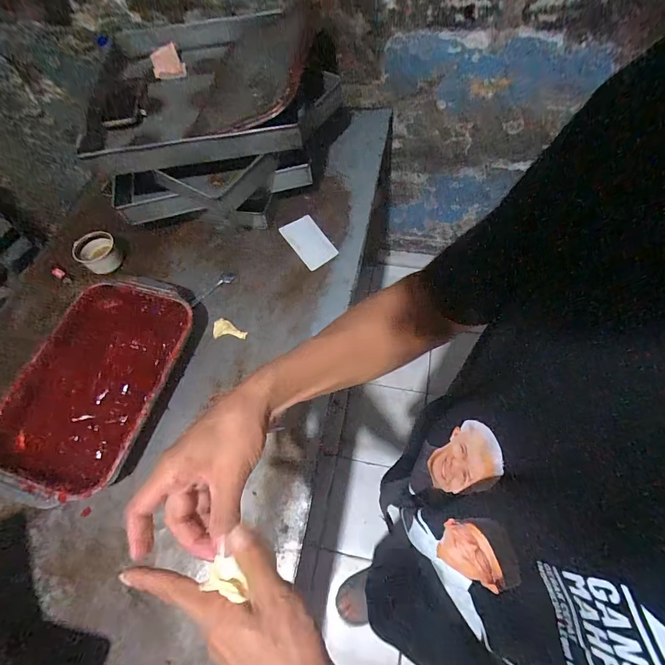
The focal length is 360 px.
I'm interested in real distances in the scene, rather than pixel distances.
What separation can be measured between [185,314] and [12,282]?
4.697 feet

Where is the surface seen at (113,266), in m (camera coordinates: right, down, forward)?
(-0.505, -0.151, 0.831)

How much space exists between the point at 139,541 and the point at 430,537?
239mm

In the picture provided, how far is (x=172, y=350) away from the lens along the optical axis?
0.710 metres

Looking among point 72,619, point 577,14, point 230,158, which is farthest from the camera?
point 577,14

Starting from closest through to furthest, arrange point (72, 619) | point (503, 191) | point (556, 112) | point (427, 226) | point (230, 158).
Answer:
point (72, 619)
point (230, 158)
point (556, 112)
point (503, 191)
point (427, 226)

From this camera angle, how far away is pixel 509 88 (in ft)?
3.151

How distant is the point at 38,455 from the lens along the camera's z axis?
0.613 meters

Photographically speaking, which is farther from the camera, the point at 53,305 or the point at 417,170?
the point at 417,170

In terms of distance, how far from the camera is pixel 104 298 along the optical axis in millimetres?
758

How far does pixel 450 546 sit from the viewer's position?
0.974 feet

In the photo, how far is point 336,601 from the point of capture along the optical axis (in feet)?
3.603

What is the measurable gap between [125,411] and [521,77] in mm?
1241

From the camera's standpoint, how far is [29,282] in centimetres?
163.1

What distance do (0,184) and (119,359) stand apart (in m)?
1.401

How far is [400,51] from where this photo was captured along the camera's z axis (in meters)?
0.948

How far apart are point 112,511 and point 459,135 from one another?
4.293ft

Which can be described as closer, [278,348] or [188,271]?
[278,348]

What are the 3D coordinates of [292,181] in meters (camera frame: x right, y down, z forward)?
(-0.094, -0.356, 0.851)

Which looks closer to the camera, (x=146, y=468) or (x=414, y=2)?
(x=146, y=468)

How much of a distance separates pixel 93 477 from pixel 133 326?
0.934ft

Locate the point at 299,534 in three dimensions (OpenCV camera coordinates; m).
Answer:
(-0.054, 0.331, 0.592)

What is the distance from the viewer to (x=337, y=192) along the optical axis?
960mm
